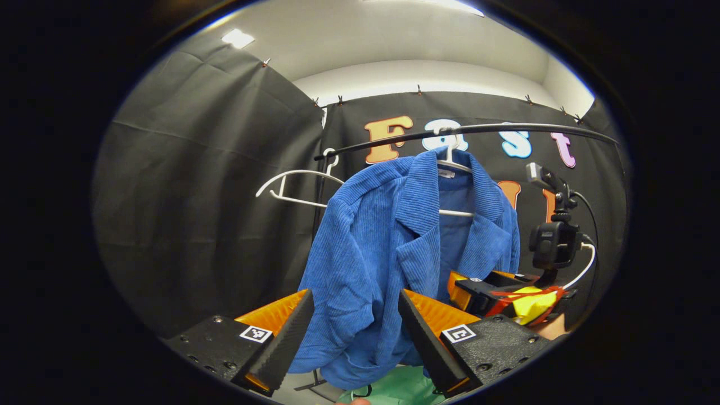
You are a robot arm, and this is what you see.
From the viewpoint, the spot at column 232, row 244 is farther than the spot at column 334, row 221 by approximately 30 centimetres.
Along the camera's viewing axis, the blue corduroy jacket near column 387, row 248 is 25 centimetres out.
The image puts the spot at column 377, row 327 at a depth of 23 centimetres.
